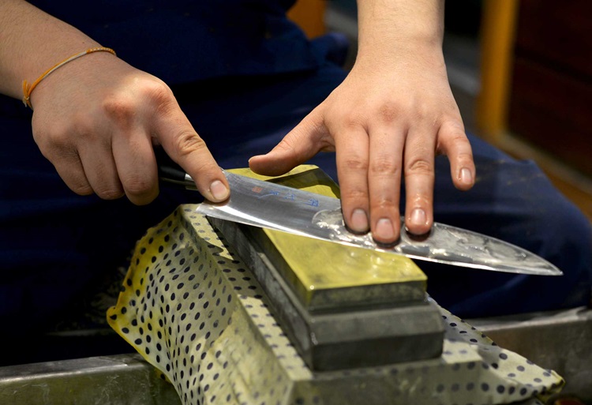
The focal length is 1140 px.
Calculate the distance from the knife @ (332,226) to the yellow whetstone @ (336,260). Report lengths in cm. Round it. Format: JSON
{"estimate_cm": 5}

